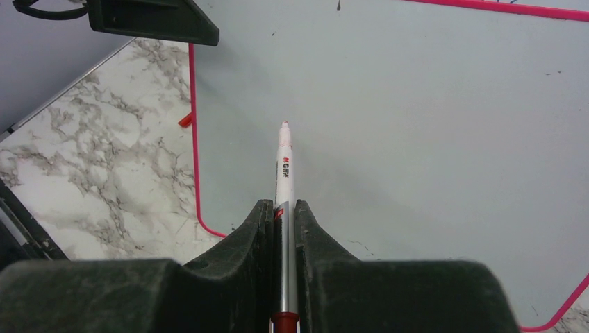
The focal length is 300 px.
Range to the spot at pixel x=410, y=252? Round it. Around 32 cm.
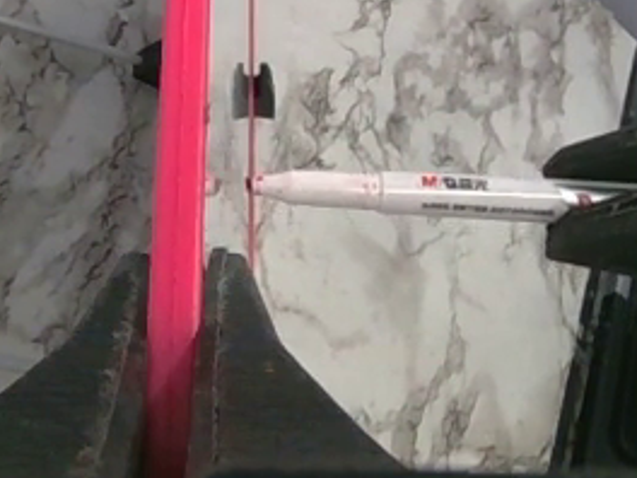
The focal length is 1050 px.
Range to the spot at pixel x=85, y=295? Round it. Around 41 cm.
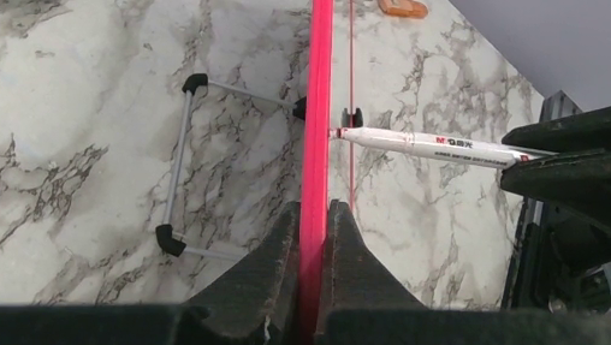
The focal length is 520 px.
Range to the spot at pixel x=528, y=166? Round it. Around 20 cm.
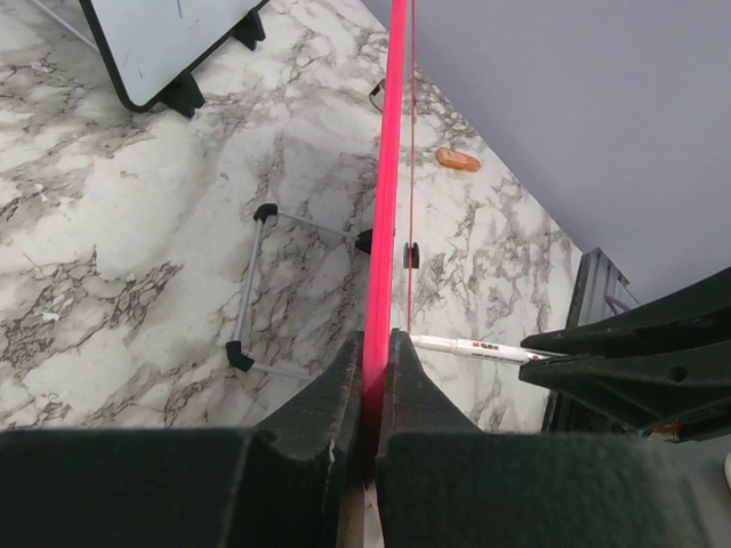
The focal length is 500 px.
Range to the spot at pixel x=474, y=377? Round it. Around 51 cm.
